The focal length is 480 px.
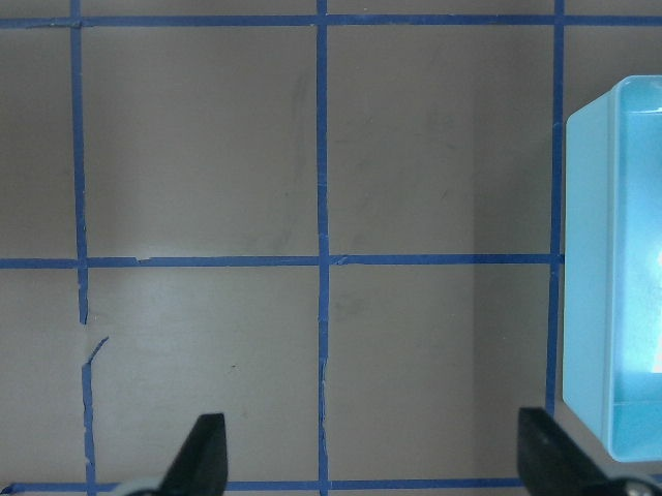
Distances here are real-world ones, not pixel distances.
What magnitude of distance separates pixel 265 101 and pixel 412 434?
0.375 metres

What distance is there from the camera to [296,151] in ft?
1.577

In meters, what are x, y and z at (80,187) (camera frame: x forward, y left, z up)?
(0.480, 0.259, 0.058)

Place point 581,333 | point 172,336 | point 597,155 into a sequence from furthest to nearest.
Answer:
1. point 172,336
2. point 581,333
3. point 597,155

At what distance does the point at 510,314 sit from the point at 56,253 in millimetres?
469

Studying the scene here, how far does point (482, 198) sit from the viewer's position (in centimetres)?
48.7

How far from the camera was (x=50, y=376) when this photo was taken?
493mm

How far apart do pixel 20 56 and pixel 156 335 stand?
1.014 ft

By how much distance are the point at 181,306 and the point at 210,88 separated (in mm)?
222

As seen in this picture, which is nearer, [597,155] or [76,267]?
[597,155]

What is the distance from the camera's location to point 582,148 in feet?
1.482

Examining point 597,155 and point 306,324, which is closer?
point 597,155

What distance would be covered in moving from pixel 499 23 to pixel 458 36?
0.140ft

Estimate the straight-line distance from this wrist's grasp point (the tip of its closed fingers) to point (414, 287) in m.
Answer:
0.340

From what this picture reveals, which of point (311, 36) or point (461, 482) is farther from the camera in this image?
point (461, 482)

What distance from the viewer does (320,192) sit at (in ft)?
1.588

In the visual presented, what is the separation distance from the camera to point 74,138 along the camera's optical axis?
1.563 feet

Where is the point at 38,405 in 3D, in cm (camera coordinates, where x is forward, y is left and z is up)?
(49.5, 31.1, -16.8)

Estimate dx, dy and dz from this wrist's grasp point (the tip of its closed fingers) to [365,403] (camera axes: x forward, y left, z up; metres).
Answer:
(0.340, -0.019, -0.106)

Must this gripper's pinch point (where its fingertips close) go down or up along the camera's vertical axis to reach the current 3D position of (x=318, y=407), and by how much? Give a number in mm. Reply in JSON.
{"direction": "down", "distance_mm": 110}

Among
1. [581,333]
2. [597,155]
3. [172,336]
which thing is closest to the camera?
[597,155]

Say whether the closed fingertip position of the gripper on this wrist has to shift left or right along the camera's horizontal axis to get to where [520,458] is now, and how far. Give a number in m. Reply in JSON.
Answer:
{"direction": "right", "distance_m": 0.044}

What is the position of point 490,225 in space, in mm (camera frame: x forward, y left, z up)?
(489, -157, 19)

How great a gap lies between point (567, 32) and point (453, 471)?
1.533 feet

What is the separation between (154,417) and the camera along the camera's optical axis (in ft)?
1.634

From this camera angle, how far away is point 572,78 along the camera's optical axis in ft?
1.575

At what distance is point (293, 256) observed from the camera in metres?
0.488
